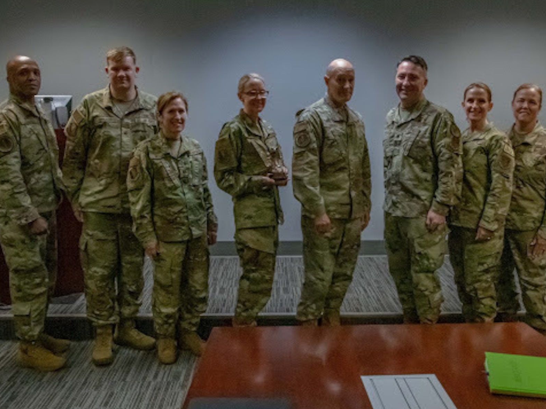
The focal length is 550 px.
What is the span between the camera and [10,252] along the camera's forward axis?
276 centimetres

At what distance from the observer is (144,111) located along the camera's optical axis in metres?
2.91

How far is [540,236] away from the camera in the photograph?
2.87m

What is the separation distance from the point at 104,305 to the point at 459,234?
6.39 feet

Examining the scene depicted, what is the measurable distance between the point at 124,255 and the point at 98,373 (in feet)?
2.01

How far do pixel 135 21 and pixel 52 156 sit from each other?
2050mm

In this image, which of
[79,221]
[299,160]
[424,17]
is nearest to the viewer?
[299,160]

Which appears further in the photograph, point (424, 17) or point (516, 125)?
point (424, 17)

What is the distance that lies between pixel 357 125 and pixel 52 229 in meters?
1.73

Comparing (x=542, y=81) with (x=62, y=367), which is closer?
(x=62, y=367)

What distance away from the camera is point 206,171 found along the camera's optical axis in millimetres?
2934

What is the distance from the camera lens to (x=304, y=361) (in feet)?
5.42

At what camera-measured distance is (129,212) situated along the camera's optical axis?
289 centimetres

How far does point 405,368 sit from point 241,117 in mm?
1604

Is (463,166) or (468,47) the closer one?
(463,166)

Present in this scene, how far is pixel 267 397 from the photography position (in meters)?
1.41

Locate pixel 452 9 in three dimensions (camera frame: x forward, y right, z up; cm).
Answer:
(451, 149, 162)

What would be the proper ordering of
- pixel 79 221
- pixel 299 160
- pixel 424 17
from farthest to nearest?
pixel 424 17
pixel 79 221
pixel 299 160

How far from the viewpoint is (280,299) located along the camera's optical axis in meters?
3.61

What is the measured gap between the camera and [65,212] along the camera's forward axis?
3559 millimetres

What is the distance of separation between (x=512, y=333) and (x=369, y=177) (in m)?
1.30

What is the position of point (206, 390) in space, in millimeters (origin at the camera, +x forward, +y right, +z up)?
(1479, -178, -501)

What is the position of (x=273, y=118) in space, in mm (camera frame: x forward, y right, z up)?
(4686, 1, 735)
